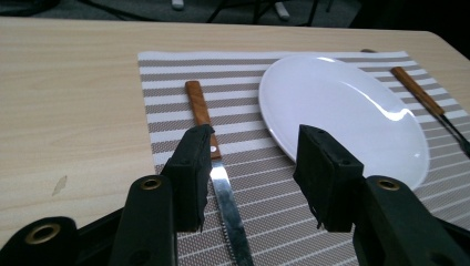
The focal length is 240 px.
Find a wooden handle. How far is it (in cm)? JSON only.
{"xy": [398, 72], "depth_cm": 37.2}
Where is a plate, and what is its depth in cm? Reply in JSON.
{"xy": [318, 92], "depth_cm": 30.3}
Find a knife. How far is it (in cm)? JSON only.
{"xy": [232, 224], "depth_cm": 18.9}
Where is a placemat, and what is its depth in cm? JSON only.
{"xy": [287, 241], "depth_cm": 19.3}
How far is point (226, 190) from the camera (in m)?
0.205
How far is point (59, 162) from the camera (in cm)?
19.0
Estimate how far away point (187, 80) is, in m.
0.273
